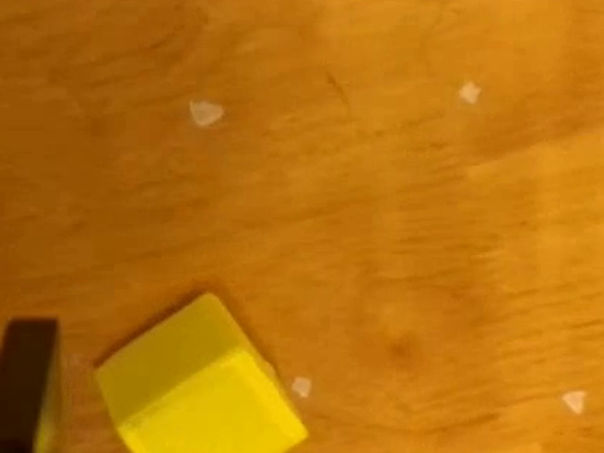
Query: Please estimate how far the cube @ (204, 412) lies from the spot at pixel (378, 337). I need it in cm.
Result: 5.3
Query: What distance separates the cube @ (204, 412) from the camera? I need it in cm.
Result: 23.5
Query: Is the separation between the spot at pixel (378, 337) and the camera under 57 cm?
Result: Yes.
